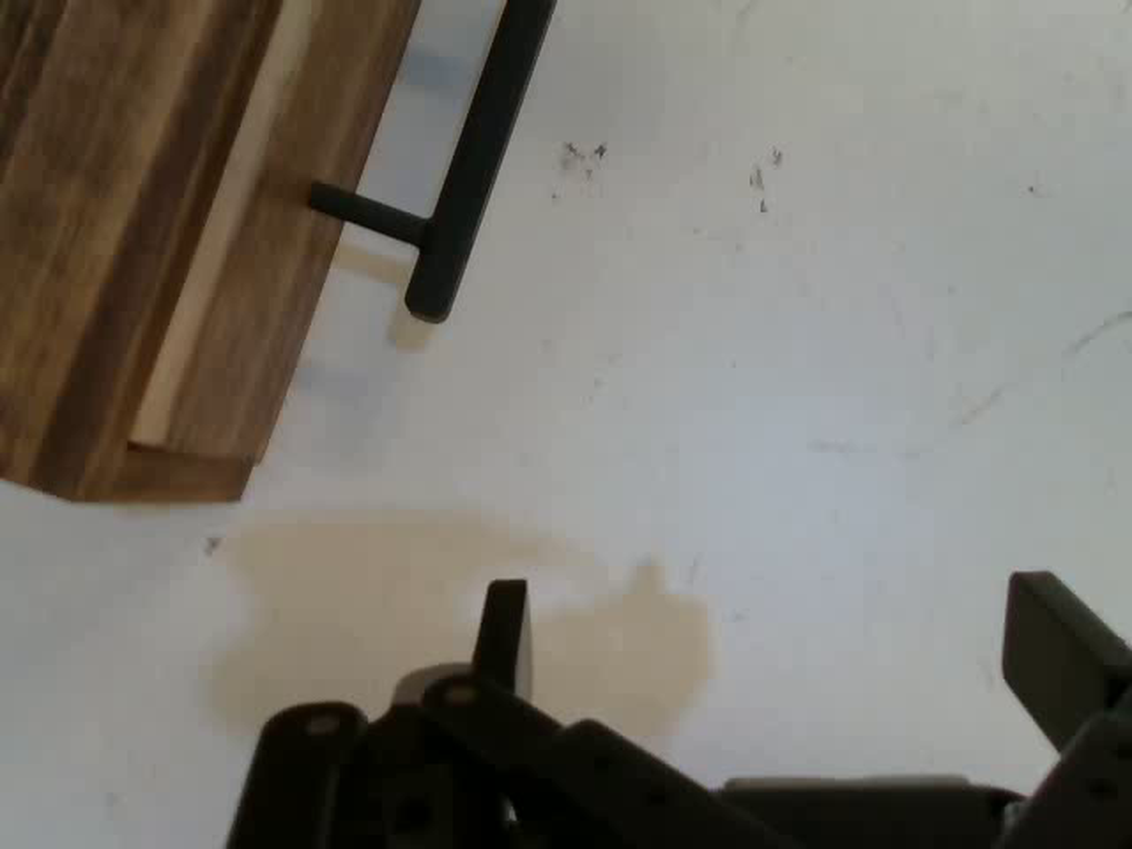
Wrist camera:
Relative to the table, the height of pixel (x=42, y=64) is 5.4 inches.
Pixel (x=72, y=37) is 5.4 inches above the table.
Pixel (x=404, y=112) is 0.0 inches above the table.
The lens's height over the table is 16.5 inches.
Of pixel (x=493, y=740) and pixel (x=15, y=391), pixel (x=493, y=740) is higher.
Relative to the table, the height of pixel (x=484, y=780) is 11.6 inches.
